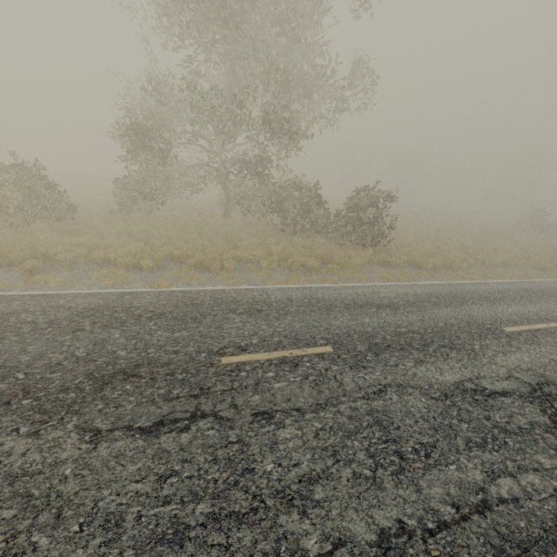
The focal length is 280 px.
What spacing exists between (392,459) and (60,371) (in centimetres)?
498

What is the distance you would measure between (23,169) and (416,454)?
17554 millimetres

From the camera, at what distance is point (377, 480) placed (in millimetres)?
3295

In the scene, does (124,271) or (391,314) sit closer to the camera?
(391,314)

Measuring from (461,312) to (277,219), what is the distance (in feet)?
47.8

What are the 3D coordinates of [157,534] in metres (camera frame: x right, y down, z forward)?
(-1.13, 2.39, 2.60)

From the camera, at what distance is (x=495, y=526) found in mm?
3008

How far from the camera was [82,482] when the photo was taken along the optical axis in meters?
2.92

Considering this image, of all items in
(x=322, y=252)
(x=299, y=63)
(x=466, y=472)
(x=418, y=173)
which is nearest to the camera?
(x=466, y=472)

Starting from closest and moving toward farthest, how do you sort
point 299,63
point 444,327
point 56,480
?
point 56,480, point 444,327, point 299,63

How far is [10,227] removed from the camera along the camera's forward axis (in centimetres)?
1213

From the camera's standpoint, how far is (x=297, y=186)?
15.1m

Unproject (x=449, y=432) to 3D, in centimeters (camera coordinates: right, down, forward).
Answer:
(250, 224, 407)

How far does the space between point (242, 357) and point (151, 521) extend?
2653 mm

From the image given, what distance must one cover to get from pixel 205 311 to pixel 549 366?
301 inches

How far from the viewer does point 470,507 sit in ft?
10.3

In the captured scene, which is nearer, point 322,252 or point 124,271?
point 124,271

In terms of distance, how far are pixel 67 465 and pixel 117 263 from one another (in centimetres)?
781

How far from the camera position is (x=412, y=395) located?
4664mm

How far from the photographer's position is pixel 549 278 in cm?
1407
